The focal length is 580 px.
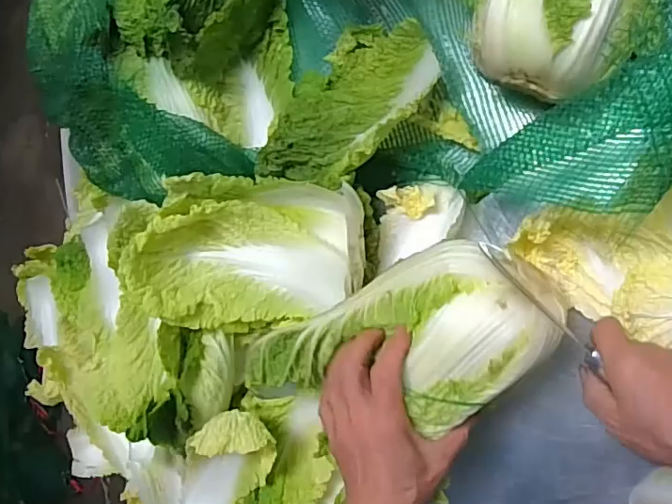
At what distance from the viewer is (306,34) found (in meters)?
0.575

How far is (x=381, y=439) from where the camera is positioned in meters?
0.386

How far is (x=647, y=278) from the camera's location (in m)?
0.392

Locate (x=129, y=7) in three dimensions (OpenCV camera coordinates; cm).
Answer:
(-25.1, -26.4, 58.4)

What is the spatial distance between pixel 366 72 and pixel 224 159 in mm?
161

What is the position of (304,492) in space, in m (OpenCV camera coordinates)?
(-0.044, 0.246, 0.564)

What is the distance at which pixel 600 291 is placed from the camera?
43.1 cm

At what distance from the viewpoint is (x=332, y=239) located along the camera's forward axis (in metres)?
0.552

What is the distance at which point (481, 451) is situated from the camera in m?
0.525

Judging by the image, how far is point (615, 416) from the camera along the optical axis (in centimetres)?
32.3

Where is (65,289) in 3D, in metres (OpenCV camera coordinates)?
(-0.362, 0.047, 0.697)

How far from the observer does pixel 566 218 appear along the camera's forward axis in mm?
411

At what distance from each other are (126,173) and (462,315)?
0.420m

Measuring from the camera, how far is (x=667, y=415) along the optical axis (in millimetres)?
293

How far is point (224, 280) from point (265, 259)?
53 mm
